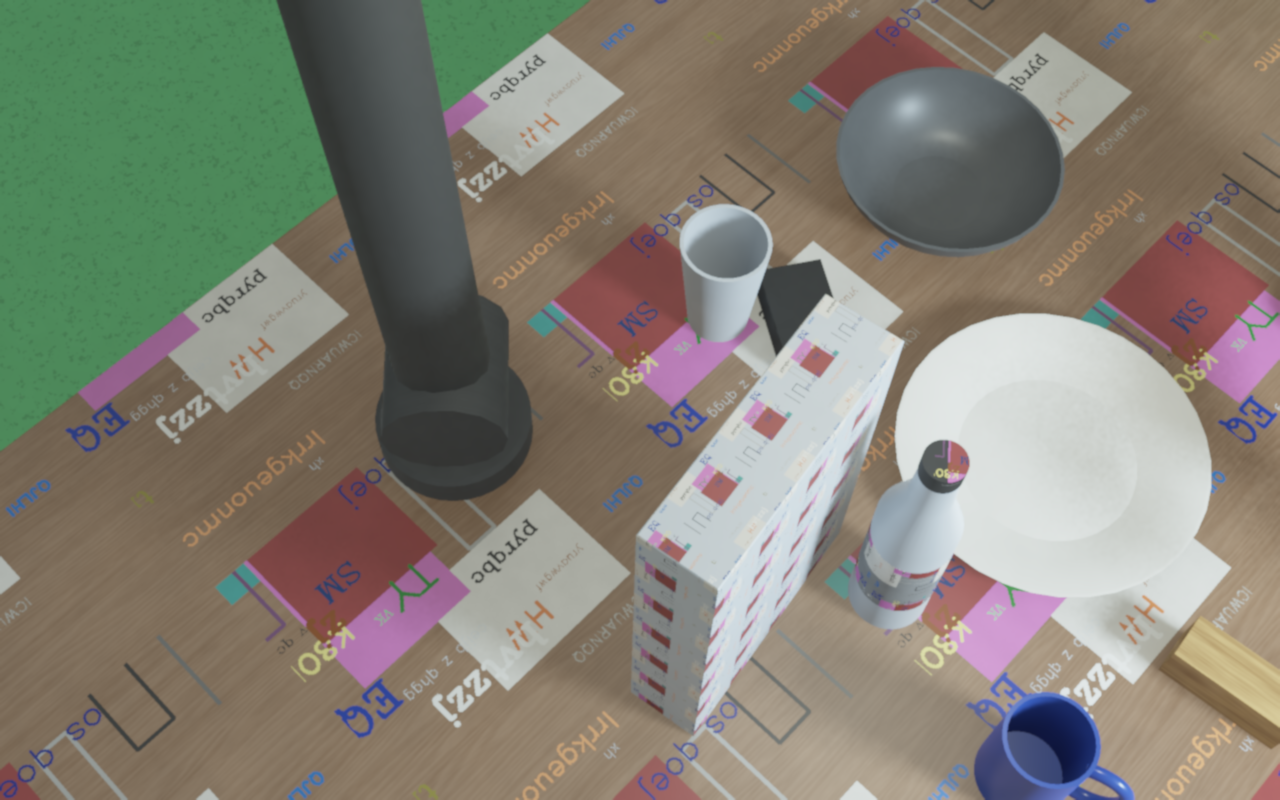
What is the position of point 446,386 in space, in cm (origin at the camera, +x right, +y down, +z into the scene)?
(-13.6, -0.9, 107.4)

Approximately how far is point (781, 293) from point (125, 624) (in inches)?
22.46

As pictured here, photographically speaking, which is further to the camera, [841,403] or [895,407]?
[895,407]

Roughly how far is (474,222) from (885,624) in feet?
1.598

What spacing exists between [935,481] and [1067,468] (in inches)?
11.70

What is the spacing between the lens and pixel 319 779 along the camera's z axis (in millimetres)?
1086

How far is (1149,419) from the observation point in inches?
48.00

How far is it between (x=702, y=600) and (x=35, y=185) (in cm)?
175.7

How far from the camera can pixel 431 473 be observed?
45.69 inches

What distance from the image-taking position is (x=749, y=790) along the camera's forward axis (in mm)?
1087

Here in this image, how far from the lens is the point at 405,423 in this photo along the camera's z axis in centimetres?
108.8

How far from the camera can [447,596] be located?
1152mm

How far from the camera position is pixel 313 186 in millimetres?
2294

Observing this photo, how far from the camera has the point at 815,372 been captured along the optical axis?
2.971 feet

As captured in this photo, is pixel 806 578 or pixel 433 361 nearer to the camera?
pixel 433 361

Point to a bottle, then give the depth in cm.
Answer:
[910, 539], 101.2 cm

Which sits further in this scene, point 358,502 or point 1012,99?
point 1012,99

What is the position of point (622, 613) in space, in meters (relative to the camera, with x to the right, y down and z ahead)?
(-0.013, 0.160, 1.148)

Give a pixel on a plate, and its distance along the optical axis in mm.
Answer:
(1061, 453), 1211 mm
